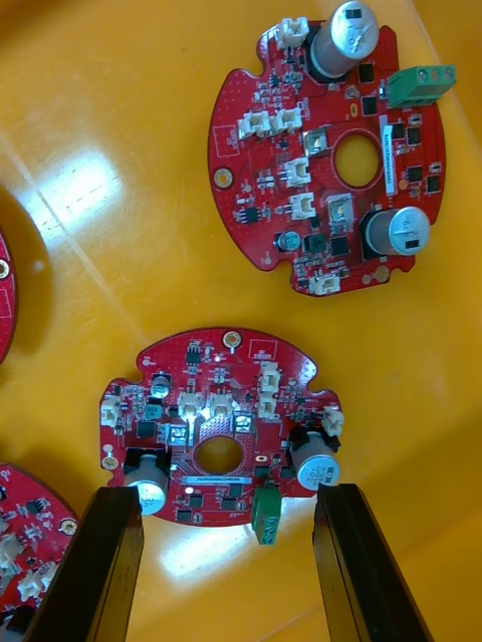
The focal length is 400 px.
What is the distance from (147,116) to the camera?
0.14 meters

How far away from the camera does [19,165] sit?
13.6cm

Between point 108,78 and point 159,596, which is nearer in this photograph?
point 108,78

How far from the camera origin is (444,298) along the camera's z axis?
160mm

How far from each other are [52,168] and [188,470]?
0.12 m

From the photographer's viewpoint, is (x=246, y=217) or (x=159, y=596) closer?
(x=246, y=217)

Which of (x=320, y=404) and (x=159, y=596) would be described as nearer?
(x=320, y=404)

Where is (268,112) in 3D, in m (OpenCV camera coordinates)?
(0.012, -0.065, 0.129)

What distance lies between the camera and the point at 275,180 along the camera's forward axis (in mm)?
132

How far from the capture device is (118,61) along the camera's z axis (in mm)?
133

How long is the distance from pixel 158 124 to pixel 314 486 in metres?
0.14

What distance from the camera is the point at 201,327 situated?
15.2 cm

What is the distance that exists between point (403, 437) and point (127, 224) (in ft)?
0.47

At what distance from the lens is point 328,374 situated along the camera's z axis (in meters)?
0.16

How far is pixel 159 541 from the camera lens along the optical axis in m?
0.17

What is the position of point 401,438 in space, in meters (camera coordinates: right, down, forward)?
(0.073, 0.055, 0.169)

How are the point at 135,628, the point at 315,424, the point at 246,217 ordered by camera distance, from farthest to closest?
1. the point at 135,628
2. the point at 315,424
3. the point at 246,217

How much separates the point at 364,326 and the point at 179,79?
0.375 ft

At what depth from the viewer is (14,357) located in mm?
147

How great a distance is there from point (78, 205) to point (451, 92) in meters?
0.14

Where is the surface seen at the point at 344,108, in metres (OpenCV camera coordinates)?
(0.039, -0.070, 0.135)

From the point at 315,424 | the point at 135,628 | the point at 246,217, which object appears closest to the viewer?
the point at 246,217

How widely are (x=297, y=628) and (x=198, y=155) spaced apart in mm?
209
